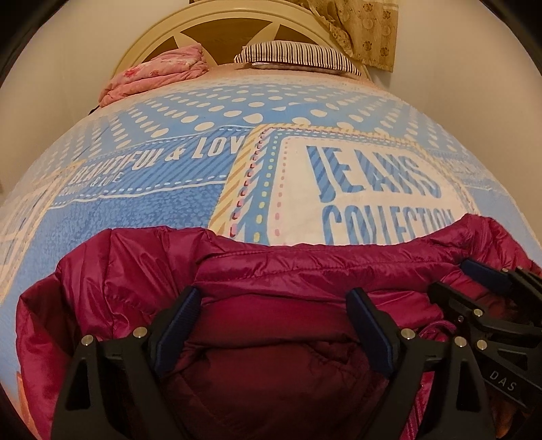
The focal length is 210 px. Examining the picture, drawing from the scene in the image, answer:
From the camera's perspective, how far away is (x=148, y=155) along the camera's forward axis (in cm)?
22.1

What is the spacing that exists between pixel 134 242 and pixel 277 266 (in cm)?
8.3

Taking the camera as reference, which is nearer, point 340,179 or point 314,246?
point 314,246

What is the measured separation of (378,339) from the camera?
67 millimetres

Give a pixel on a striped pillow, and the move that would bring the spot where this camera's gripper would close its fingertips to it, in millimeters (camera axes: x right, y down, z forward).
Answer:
(298, 54), offset (131, -931, 627)

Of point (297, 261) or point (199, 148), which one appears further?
point (199, 148)

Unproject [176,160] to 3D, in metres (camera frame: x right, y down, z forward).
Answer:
(-0.109, -0.081, 0.208)

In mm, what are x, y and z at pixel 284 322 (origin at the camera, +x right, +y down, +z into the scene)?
(6, 43, 93)

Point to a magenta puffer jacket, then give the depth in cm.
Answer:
(142, 267), 9.8 cm

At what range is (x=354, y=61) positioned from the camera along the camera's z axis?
96.5 cm

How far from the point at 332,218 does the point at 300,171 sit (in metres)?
0.066

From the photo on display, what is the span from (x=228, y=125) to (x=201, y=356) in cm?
28.6

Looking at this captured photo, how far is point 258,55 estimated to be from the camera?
2.489ft

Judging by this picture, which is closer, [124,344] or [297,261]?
[124,344]

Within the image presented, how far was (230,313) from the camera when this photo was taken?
98mm

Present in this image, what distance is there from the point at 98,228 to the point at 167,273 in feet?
0.364

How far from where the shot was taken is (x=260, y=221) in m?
0.152

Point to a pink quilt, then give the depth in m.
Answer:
[156, 74], 0.643 m

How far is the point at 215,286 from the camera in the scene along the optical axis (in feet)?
0.336

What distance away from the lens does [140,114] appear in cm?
36.5
